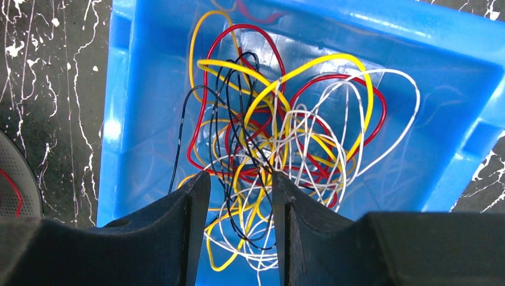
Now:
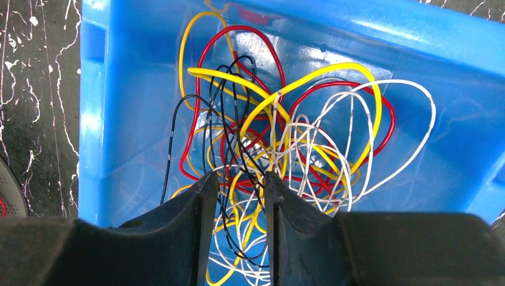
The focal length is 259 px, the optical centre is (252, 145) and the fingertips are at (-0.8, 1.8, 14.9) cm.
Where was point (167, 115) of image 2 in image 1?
[176, 107]
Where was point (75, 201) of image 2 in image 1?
[87, 191]
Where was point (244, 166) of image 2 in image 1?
[248, 156]
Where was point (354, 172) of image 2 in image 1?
[349, 159]
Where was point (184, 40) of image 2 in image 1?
[194, 35]
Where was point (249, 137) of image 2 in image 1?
[252, 128]
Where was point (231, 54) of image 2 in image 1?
[236, 51]
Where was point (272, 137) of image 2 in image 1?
[273, 127]
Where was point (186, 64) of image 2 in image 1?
[196, 58]
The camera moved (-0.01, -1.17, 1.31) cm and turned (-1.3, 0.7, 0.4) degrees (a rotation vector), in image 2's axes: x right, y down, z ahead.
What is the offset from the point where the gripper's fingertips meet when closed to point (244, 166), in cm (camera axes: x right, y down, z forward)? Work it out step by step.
Same point in image 1: (248, 156)
Lens distortion: small
Without the rotation = (248, 156) rotated by (1.3, -0.7, -0.4) degrees = (245, 150)
Parallax in y = 150 − 166 = -16 px
Pixels from centre = 150 − 145 = 5 px
Depth = (focal length × move down − pixels from centre × move ahead) ÷ parallax = (259 × (-1.17) − 5 × 1.31) ÷ (-16) = (-303.03 − 6.55) ÷ (-16) = -309.58 ÷ (-16) = 19.3 cm
Right of the camera = (x − centre x) × depth ÷ focal length = (244 − 252) × 19.3 ÷ 259 = -0.6 cm
Down from the camera = (y − centre y) × depth ÷ focal length = (166 − 145) × 19.3 ÷ 259 = 1.6 cm
Offset = (right, down, depth) − fingertips = (-0.6, 1.6, 19.3) − (-0.8, 1.8, 14.9) = (0.2, -0.2, 4.4) cm
Is that point where the fingertips would close? no
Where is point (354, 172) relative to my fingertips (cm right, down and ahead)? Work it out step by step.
Same point in image 1: (349, 159)
Lens distortion: small
Without the rotation = (349, 159) rotated by (1.3, -0.7, -0.4) degrees = (345, 152)
Parallax in y = 152 − 172 = -20 px
Pixels from centre = 152 − 145 = 7 px
Depth = (focal length × move down − pixels from centre × move ahead) ÷ parallax = (259 × (-1.17) − 7 × 1.31) ÷ (-20) = (-303.03 − 9.17) ÷ (-20) = -312.2 ÷ (-20) = 15.6 cm
Right of the camera = (x − centre x) × depth ÷ focal length = (354 − 252) × 15.6 ÷ 259 = 6.1 cm
Down from the camera = (y − centre y) × depth ÷ focal length = (172 − 145) × 15.6 ÷ 259 = 1.6 cm
Offset = (right, down, depth) − fingertips = (6.1, 1.6, 15.6) − (-0.8, 1.8, 14.9) = (6.9, -0.2, 0.7) cm
Is that point where the fingertips would close? no
